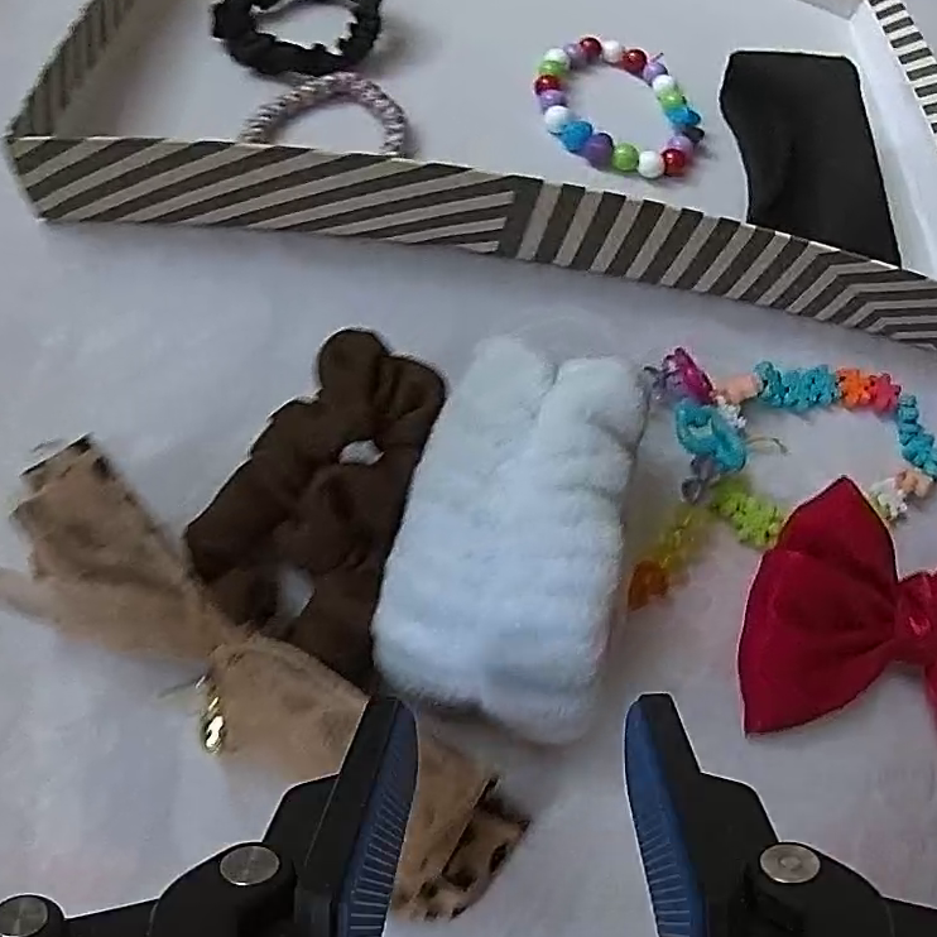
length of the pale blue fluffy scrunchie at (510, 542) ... 8 cm
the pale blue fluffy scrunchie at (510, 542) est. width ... 5 cm
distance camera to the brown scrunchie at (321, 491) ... 16 cm
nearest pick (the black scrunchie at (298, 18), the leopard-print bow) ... the leopard-print bow
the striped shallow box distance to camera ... 19 cm
